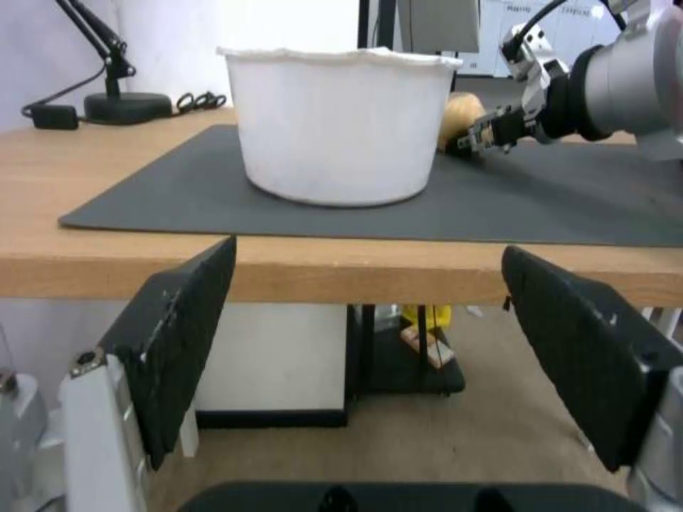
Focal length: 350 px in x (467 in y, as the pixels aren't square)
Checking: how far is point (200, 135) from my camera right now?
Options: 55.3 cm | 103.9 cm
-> 55.3 cm
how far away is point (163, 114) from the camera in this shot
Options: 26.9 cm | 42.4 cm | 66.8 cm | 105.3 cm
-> 66.8 cm
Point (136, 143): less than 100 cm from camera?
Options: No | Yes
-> Yes
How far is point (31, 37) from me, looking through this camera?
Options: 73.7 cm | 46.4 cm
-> 73.7 cm
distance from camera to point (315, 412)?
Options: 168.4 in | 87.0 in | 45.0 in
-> 45.0 in
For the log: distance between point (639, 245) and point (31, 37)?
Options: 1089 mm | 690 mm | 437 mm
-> 1089 mm
